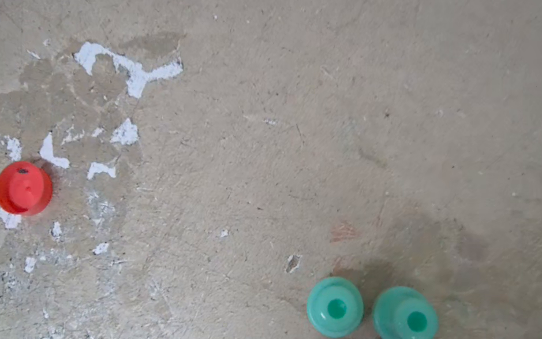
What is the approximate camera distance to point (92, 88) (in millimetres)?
228

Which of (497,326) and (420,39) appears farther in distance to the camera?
(420,39)

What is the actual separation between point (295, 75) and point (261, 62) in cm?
2.0

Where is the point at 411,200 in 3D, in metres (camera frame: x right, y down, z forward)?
(0.070, 0.015, 0.194)

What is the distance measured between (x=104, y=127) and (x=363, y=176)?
0.464 ft

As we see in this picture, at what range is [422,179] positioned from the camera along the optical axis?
19.6 cm

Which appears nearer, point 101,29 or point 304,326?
point 304,326

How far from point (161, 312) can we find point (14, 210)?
0.095 metres

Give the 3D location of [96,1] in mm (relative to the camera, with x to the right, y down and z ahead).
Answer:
(-99, -86, 242)

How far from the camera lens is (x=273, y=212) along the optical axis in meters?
0.199

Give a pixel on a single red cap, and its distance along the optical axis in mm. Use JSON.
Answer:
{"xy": [23, 187], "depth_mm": 214}

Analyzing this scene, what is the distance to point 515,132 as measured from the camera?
198 millimetres

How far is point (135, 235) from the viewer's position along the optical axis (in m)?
0.202

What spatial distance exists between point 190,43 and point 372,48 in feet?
0.322

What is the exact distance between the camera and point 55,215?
210 millimetres

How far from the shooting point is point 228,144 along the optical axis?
0.211 m

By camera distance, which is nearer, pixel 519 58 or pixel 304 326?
pixel 304 326

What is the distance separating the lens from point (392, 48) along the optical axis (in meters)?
0.217
